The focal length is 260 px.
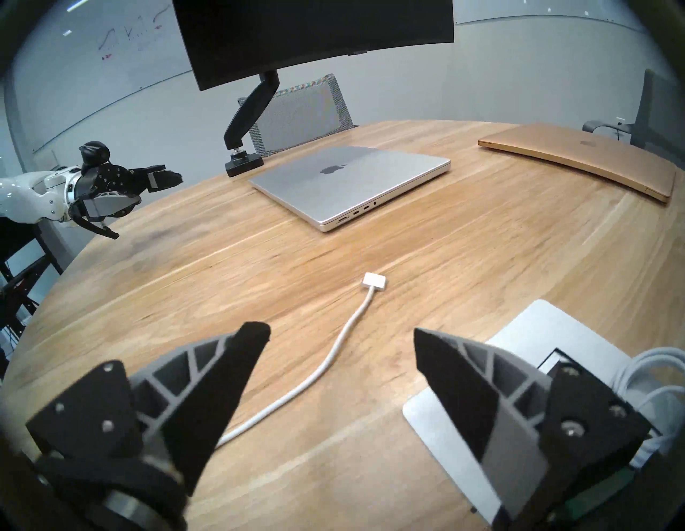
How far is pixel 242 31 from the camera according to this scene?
44.9 centimetres

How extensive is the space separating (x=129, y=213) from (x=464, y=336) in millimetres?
828

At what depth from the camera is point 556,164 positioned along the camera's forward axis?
31.6cm

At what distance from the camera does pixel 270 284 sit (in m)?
0.24

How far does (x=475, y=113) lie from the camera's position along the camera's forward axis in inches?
84.53

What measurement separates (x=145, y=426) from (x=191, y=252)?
32.7cm

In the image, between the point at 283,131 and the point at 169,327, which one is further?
the point at 283,131

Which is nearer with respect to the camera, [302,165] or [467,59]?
[302,165]

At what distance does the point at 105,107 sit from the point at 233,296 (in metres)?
1.91

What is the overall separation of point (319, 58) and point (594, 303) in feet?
2.25

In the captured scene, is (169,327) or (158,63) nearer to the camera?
(169,327)

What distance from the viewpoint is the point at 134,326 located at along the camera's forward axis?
0.23 meters

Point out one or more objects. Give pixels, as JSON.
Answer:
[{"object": "grey metal outlet plate", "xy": [460, 427]}]

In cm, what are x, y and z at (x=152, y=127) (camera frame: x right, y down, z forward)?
(-117.0, -83.2, 144.0)

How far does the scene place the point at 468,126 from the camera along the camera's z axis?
567 mm

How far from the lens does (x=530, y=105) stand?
1.75 meters

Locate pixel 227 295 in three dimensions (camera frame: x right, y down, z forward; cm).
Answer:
(-10.6, 3.4, 24.3)

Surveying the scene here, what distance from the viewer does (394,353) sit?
157 mm
